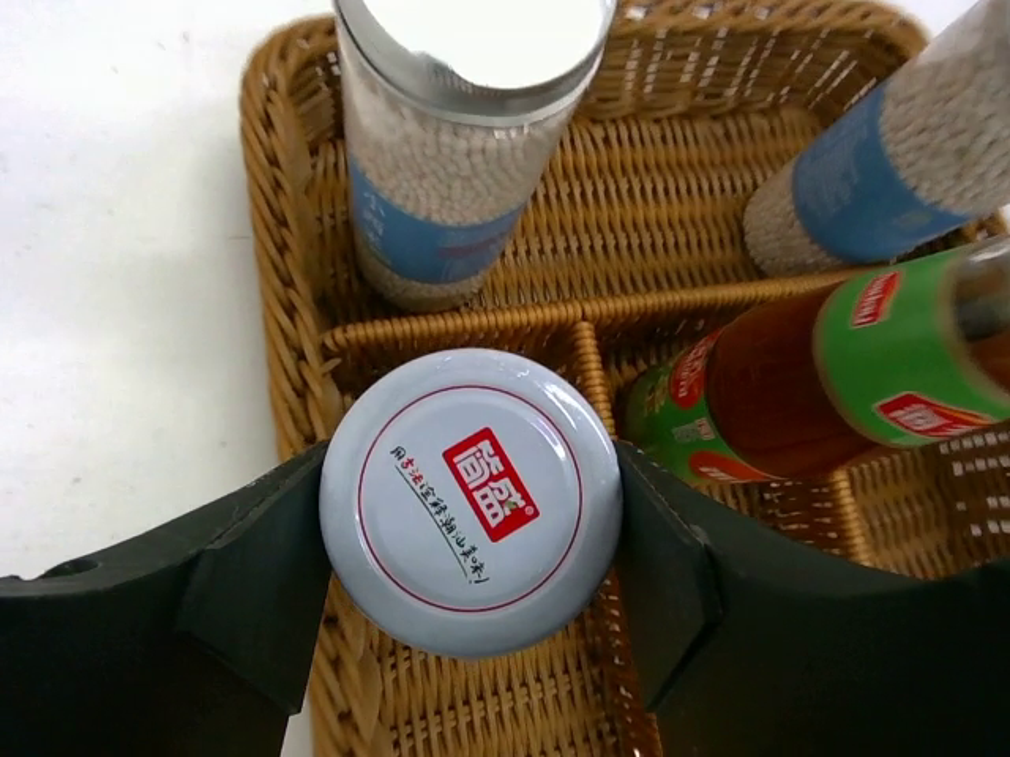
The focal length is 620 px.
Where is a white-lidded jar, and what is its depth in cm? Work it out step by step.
Position in the image: (471, 488)
Opposite edges: (471, 349), (471, 656)
Size in the image = 656 − 349 = 307 px
True size ≈ 6.1 cm
Distance = focal length × true size / size in the image = 620 × 6.1 / 307 = 12.3 cm
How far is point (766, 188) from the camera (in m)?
0.28
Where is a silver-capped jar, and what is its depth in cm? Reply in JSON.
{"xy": [464, 90], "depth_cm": 12.2}
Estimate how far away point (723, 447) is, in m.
0.19
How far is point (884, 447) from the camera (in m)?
0.14
